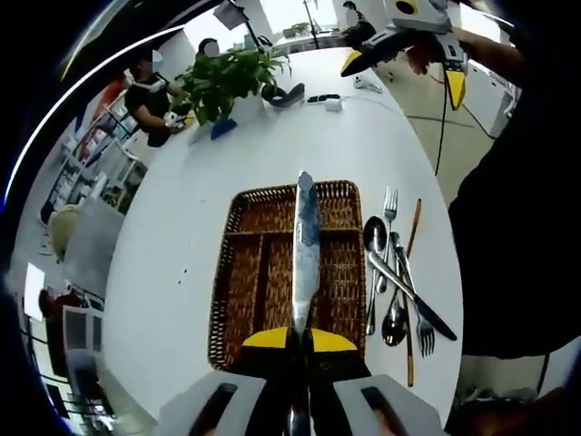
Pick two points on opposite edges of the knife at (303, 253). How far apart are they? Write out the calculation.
Actual span ~ 1.9 cm
Edge pixels: (292, 253), (319, 254)
Apparent span = sqrt((319 - 292)**2 + (254 - 253)**2) = 27 px
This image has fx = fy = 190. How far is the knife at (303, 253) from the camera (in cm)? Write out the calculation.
Depth = focal length * actual span / apparent span = 190 * 1.9 / 27 = 13.4 cm
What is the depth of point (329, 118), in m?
0.510
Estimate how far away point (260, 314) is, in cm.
31.1
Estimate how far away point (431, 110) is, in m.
1.414
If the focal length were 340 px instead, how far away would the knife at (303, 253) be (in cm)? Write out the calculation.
Depth = focal length * actual span / apparent span = 340 * 1.9 / 27 = 23.9 cm
